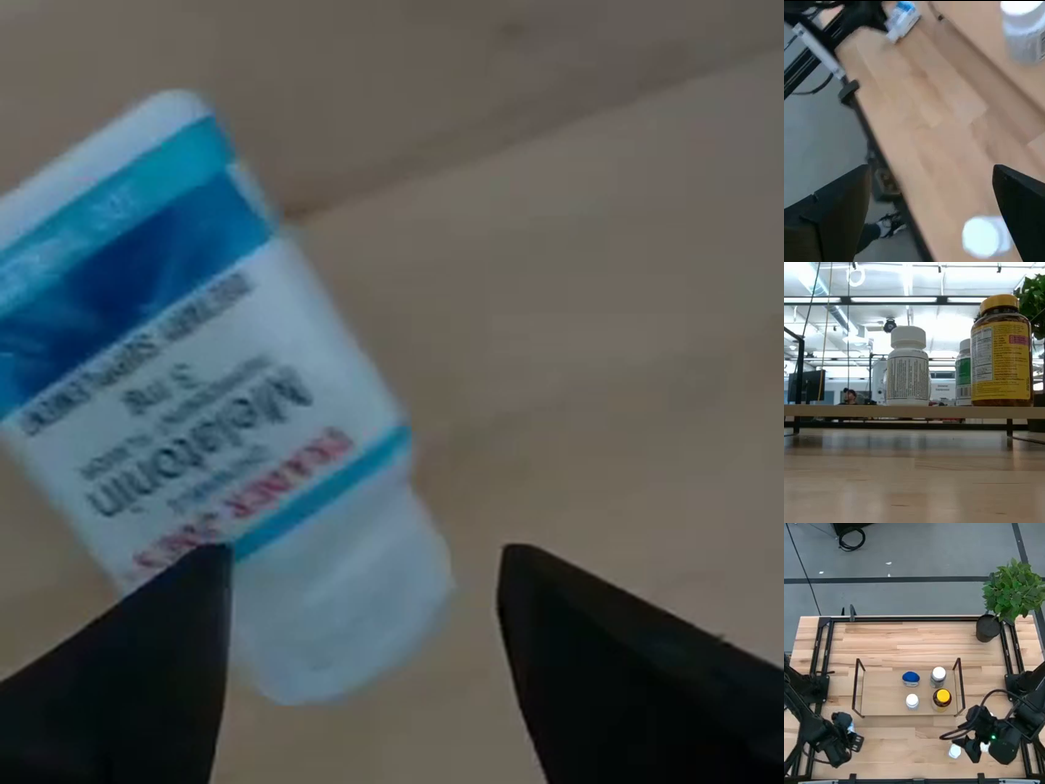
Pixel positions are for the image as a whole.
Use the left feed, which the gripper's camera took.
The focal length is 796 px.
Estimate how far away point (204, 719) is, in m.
0.088
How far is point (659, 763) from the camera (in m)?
0.069
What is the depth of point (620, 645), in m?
0.075
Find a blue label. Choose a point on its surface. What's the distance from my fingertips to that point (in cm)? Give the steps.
Where the fingertips would meet: at (373, 587), depth ≈ 11.0 cm
Blue label: at (168, 396), depth ≈ 10.9 cm
Forward = object depth − fingertip depth = 10.9 − 11.0 = -0.1 cm
Right of the fingertips ≈ -2.8 cm
Down from the fingertips ≈ -2.6 cm
Distance = √(forward² + right² + down²) = √((-0.1)² + (-2.8)² + (-2.6)²) = 3.8 cm
